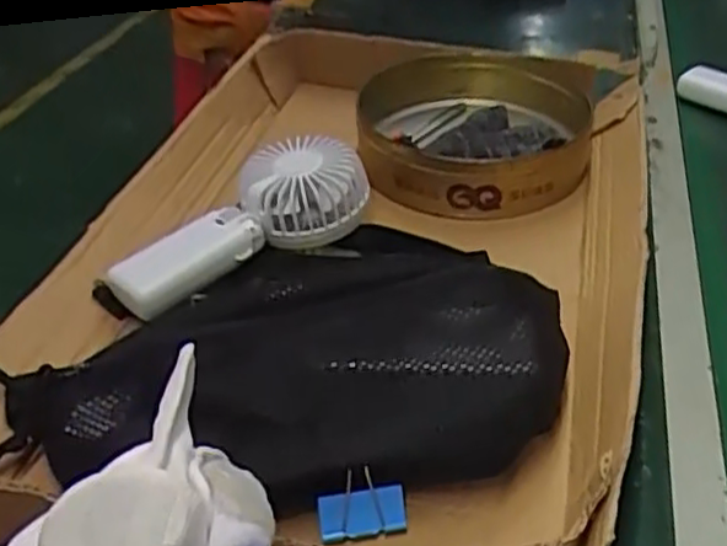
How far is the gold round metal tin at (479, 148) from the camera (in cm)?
69.8
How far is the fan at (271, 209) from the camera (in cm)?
55.8
